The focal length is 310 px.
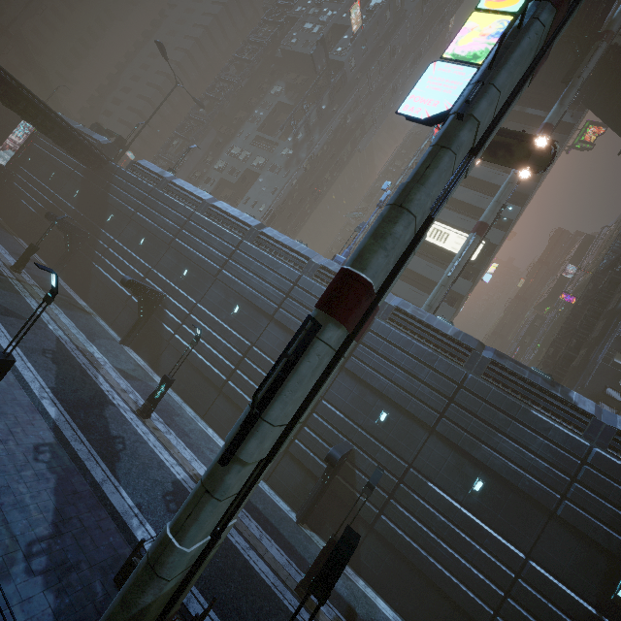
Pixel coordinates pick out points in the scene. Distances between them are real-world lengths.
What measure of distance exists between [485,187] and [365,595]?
35769 millimetres

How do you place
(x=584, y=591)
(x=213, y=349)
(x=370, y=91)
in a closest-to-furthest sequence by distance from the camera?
(x=584, y=591) < (x=213, y=349) < (x=370, y=91)

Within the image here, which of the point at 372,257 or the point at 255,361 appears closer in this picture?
the point at 372,257

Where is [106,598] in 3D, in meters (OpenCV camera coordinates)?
(-5.29, 7.45, 8.04)

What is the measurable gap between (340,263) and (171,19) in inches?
3006

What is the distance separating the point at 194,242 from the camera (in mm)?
25422

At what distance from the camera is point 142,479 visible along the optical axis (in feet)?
41.2

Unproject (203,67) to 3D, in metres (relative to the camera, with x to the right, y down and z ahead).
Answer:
(-21.56, -48.88, 62.44)

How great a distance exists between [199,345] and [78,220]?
2067cm

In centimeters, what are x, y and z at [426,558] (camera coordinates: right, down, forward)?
(567, 1211, 1517)

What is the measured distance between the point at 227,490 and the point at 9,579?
5916 mm

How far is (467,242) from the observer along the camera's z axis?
21797mm

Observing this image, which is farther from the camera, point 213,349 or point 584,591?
point 213,349

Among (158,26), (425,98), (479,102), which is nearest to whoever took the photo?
(479,102)

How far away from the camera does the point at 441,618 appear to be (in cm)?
1455

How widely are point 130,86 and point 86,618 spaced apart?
80277 millimetres

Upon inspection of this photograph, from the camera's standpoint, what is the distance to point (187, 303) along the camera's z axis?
23.8 metres

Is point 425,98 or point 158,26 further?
point 158,26

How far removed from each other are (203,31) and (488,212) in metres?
69.6

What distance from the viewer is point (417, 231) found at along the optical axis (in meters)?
7.60

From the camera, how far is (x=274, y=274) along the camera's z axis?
22344mm

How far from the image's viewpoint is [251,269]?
2303 centimetres

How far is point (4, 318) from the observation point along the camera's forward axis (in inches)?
666
